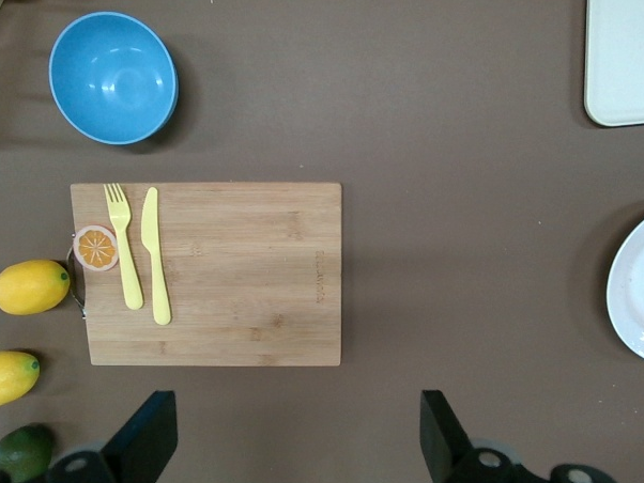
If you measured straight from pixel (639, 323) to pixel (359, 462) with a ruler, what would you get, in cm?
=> Looks like 42.1 cm.
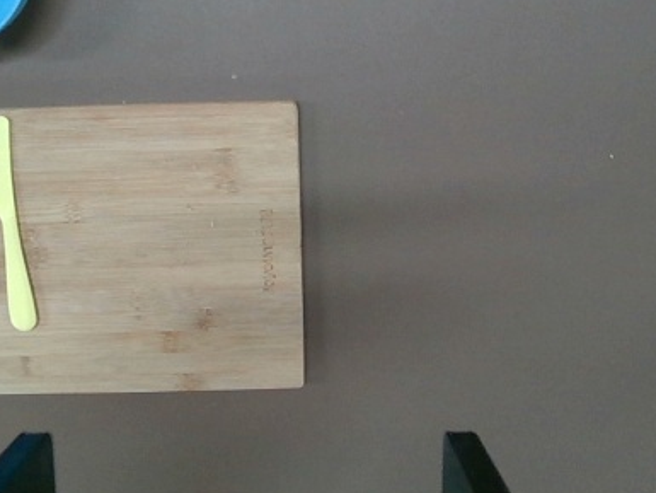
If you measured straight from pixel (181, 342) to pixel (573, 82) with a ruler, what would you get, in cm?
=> Looks like 38.0 cm.
